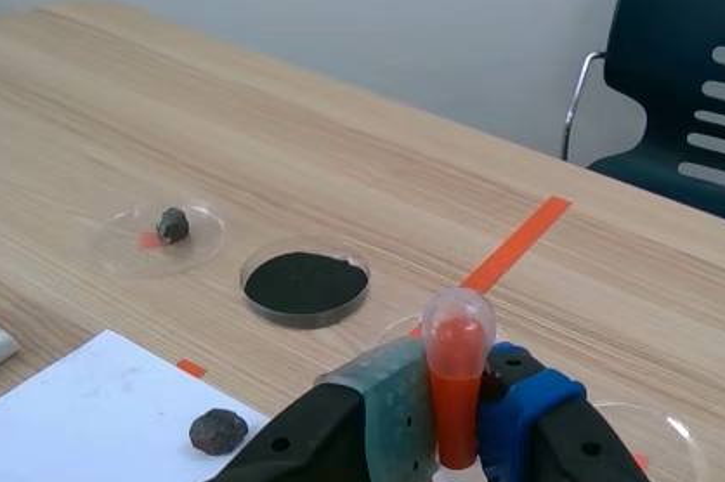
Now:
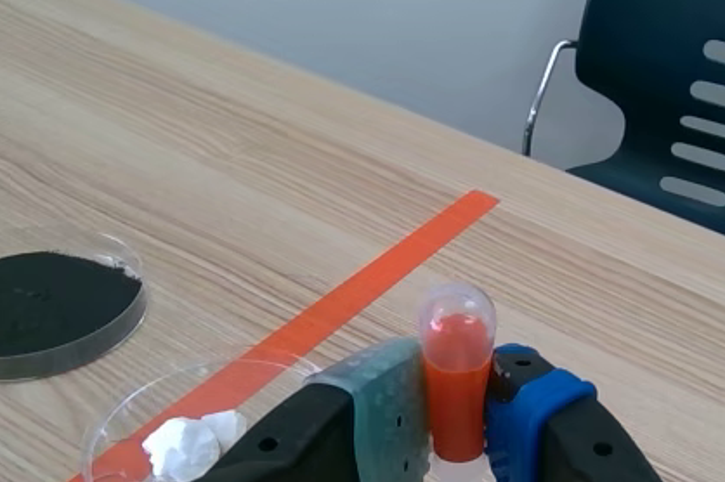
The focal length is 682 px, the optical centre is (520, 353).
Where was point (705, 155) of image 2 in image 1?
[716, 142]
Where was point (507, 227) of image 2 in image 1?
[577, 221]
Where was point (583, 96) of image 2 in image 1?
[611, 97]
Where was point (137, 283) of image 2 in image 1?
[360, 269]
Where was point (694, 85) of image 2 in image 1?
[705, 85]
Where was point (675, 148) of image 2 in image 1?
[690, 137]
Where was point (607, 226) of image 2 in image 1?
[647, 217]
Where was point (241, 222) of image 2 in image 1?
[408, 227]
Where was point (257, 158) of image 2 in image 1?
[404, 180]
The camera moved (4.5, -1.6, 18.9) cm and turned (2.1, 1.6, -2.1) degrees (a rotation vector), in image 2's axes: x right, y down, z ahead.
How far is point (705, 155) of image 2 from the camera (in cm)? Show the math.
In image 1: (716, 142)
Lens distortion: small
With the camera's turn undone = (716, 142) rotated by (-2.1, -1.6, 2.1) degrees = (701, 177)
Shift in y = 177 - 155 = 22 px
Pixels from centre = 177 - 353 = -176 px
Depth = (focal length * move down - pixels from centre * move ahead) / shift = (682 * (-1.6) - (-176) * 18.9) / 22 = (-1091.2 - (-3326.4)) / 22 = 2235.2 / 22 = 101.6 cm
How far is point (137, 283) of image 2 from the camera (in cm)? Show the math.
In image 1: (360, 269)
Lens distortion: small
With the camera's turn undone = (360, 269) rotated by (-2.1, -1.6, 2.1) degrees = (343, 288)
Shift in x = 343 - 137 = 206 px
Pixels from centre = 343 - 520 = -177 px
Depth = (focal length * move right - pixels from centre * move ahead) / shift = (682 * 4.5 - (-177) * 18.9) / 206 = (3069 - (-3345.3)) / 206 = 6414.3 / 206 = 31.1 cm
